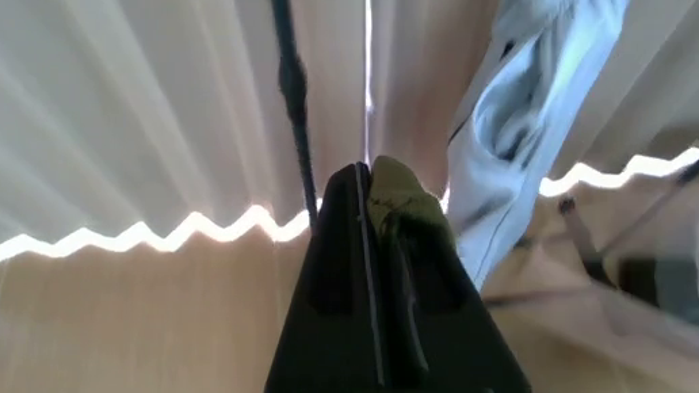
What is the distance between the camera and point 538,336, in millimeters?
1182 millimetres.
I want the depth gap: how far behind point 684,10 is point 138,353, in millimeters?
426 millimetres.
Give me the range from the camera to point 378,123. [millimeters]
1011 millimetres.
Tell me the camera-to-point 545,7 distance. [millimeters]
479 millimetres.
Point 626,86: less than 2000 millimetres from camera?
Yes.
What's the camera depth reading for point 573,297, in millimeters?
1236 millimetres.
